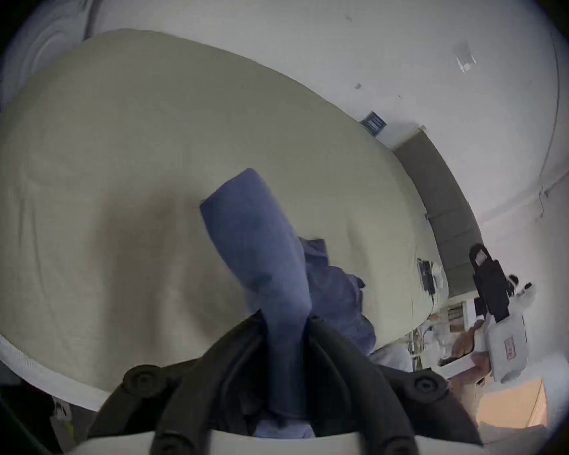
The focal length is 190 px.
Range to the point at (394, 213)? Reply in plain English.
Answer: The camera's distance to the point at (394, 213) comes out to 658 mm.
how far away is the point at (194, 86) from the camera in this shot
Reply in plain English.
Answer: In camera coordinates, the point at (194, 86) has a depth of 356 mm.
In this photo, does the point at (348, 69) lie less than 2000 mm from the point the shot was taken from? (yes/no)
Answer: Yes
Estimate how far from the lens the point at (319, 126) is. Reply in plain English.
Answer: The point at (319, 126) appears at a camera distance of 607 mm.
Does the camera see the point at (252, 116) from a shorter distance than the point at (433, 231)? (yes/no)
Answer: Yes
What distance is the point at (145, 280) from the camera at? Reply in plain English.
Answer: The point at (145, 280) sits 181 mm from the camera.
Please determine how far apart the point at (348, 69) and the point at (145, 280) are. Reply in plain English.
Answer: The direct distance between the point at (348, 69) and the point at (145, 280) works out to 1208 mm.
